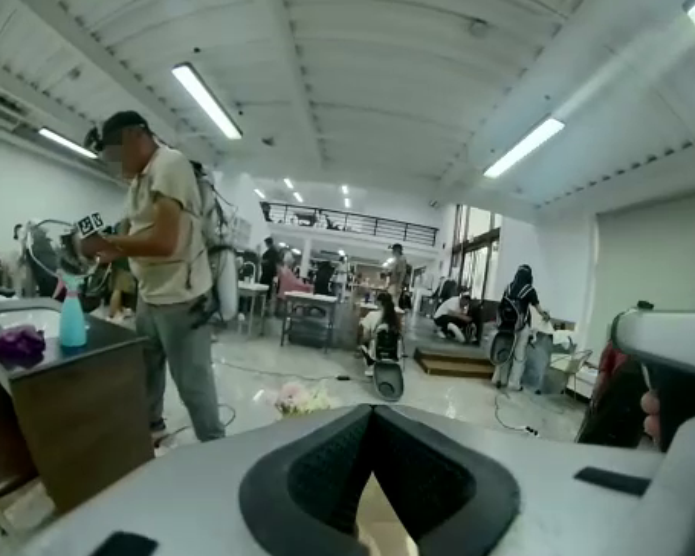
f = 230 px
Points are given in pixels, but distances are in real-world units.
**Question:** What's the straight distance from the spot at <434, 362> over to the spot at <552, 217>?
**Answer:** 3.08 m

**Question:** Answer this for the image: the spot at <491, 126> closer to the camera than the spot at <552, 217>?
**Answer:** Yes

**Question:** Please verify whether the lens is less than 0.4 m from the spot at <184, 396>.
**Answer:** No

**Question:** What's the distance to the spot at <434, 362> from the camera position?
**Answer:** 2.87 m

**Question:** Give the depth of the spot at <274, 321> relative to the camera.
**Answer:** 3.45 m

